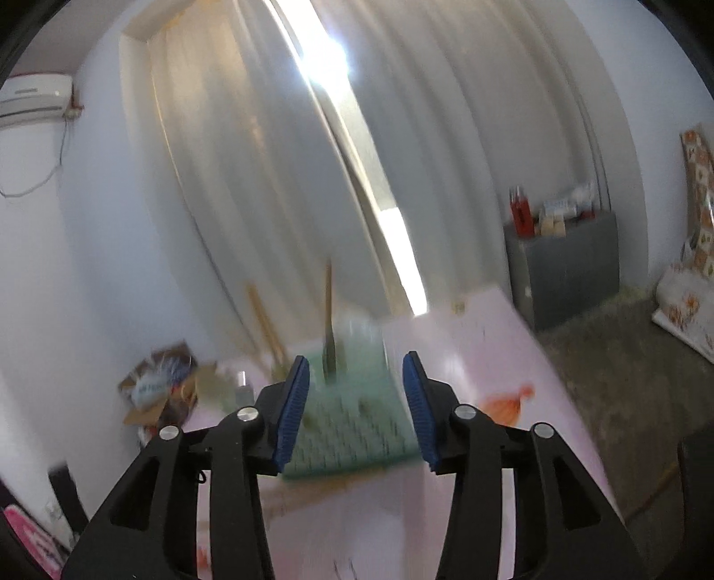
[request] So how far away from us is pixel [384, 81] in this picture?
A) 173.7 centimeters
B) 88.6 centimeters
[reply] B)
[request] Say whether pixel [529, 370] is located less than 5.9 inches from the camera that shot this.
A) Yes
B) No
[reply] B)
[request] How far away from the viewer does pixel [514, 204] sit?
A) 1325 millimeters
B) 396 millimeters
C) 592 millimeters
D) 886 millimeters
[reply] D)
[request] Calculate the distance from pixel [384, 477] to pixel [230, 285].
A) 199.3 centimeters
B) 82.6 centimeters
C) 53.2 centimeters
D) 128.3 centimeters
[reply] D)
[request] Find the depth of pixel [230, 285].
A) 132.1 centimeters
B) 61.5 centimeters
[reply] A)
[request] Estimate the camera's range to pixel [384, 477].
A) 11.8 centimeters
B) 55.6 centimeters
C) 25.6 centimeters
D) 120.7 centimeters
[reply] C)
